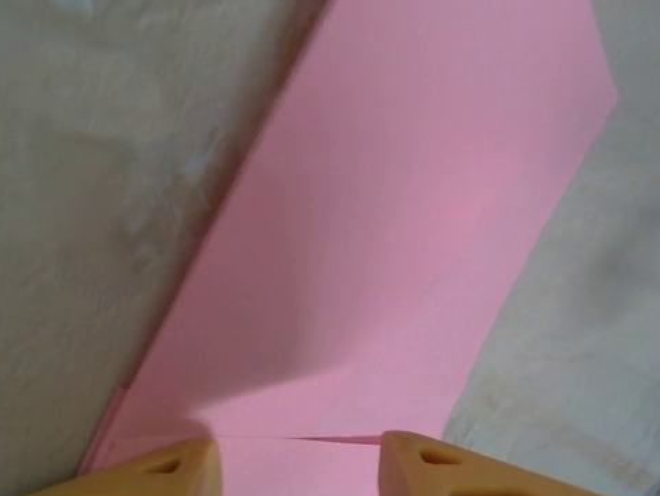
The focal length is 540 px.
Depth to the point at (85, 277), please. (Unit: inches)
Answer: 2.6 in
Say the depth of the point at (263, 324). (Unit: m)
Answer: 0.091 m
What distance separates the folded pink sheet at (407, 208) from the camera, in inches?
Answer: 4.2 in
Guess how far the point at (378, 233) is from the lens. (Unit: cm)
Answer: 10.3 cm
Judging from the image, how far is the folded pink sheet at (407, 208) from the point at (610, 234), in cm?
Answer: 11.9 cm
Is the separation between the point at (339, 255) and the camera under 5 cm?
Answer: no
